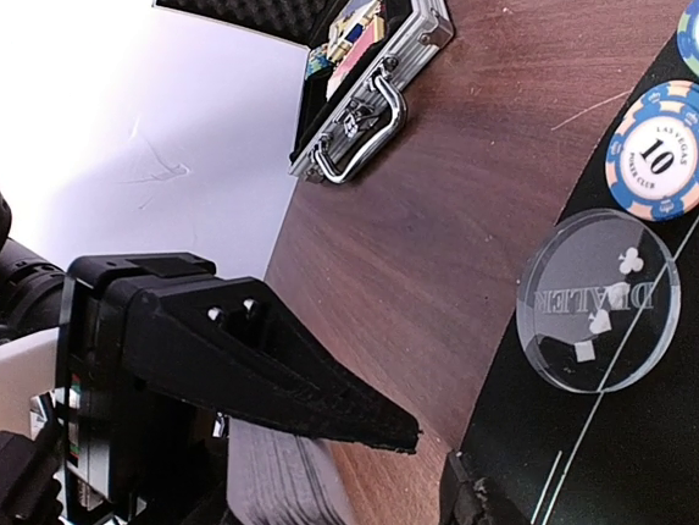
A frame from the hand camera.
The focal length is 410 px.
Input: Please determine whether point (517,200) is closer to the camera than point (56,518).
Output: nope
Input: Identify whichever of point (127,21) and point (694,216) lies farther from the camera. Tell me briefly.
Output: Farther: point (127,21)
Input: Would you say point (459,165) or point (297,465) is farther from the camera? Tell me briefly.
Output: Point (459,165) is further away.
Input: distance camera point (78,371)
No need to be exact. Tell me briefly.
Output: Somewhere near 4 inches.
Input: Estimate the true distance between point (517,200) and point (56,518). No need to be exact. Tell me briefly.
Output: Somewhere around 8 inches.
